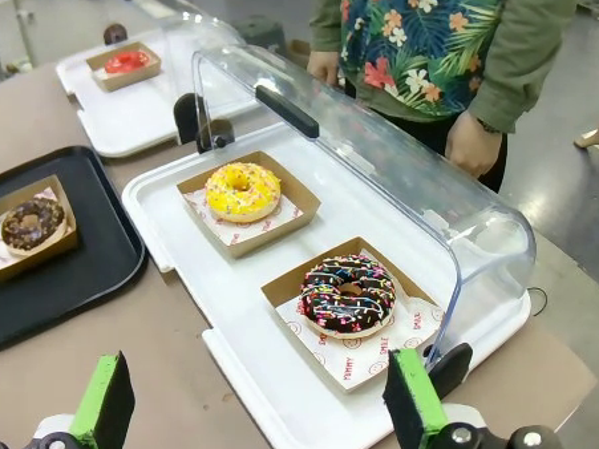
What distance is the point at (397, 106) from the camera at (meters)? 0.762 m.
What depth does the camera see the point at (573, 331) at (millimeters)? 1318 mm.
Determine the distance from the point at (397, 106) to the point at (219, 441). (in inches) 22.9 in.
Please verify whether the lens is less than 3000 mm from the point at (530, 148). Yes.
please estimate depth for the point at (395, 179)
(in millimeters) 367 mm.
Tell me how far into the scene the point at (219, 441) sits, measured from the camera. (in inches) 15.6 in.
